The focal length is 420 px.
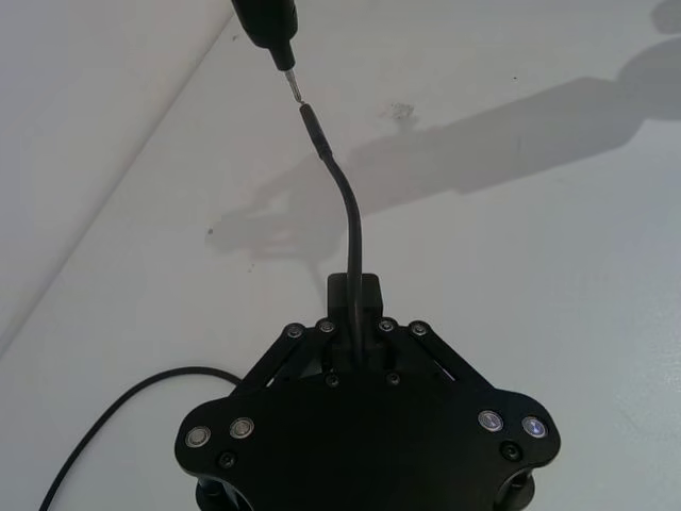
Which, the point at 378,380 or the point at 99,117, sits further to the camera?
the point at 99,117

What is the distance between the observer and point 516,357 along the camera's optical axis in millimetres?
219

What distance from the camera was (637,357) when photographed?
20.7 cm

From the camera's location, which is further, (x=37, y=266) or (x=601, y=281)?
(x=37, y=266)

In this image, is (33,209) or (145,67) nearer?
(33,209)

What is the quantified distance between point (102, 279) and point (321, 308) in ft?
0.63

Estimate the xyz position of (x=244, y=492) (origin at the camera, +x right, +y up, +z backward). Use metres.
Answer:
(-0.021, -0.051, -0.087)

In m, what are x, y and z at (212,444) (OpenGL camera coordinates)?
(-0.030, -0.045, -0.097)

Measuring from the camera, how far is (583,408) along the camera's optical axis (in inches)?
7.87

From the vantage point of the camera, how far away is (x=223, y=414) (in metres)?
0.10

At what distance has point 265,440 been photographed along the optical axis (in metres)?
0.10

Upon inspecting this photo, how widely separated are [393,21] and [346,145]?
185mm

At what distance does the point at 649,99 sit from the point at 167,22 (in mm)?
481

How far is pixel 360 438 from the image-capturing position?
0.321 ft

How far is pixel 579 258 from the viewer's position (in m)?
0.24

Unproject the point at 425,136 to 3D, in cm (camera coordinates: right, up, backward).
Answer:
(6.5, 8.7, -32.7)

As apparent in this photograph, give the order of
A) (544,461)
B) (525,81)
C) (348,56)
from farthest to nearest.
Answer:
(348,56) → (525,81) → (544,461)

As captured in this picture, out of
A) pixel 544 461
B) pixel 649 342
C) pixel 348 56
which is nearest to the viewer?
pixel 544 461

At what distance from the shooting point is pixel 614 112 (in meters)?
0.30

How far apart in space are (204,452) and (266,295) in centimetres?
18.8

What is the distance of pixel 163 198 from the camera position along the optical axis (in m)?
0.37

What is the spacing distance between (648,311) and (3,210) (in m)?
0.46
